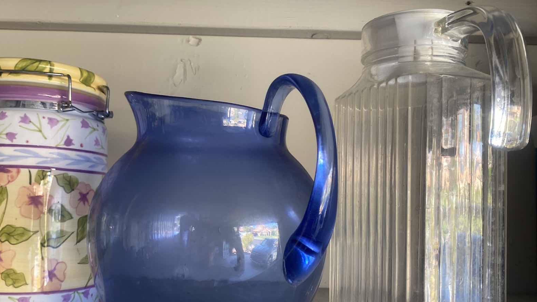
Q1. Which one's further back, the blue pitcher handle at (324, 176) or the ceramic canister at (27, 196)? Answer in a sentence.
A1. Looking at the blue pitcher handle at (324, 176) and the ceramic canister at (27, 196), the one further back is the ceramic canister.

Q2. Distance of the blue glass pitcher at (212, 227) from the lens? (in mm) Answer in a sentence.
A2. Looking through the camera, the blue glass pitcher at (212, 227) is about 510 mm away.

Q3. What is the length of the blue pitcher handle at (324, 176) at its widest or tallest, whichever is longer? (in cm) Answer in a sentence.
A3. Measured end to end, the blue pitcher handle at (324, 176) is approximately 14.3 cm.

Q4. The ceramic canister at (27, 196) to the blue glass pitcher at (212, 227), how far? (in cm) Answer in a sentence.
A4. Going straight from the ceramic canister at (27, 196) to the blue glass pitcher at (212, 227) covers 20.9 cm.

